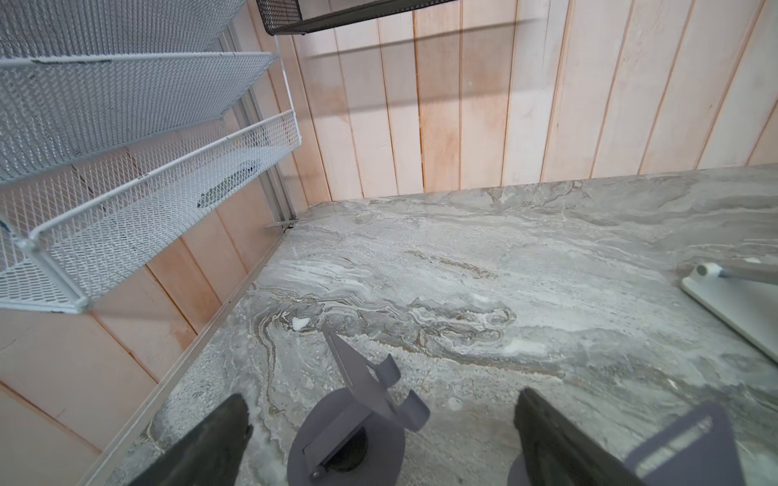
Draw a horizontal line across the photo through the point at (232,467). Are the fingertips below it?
Nope
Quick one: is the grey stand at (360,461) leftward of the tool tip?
Yep
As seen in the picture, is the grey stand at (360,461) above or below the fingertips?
Below
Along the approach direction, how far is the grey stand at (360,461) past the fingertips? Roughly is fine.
5 cm
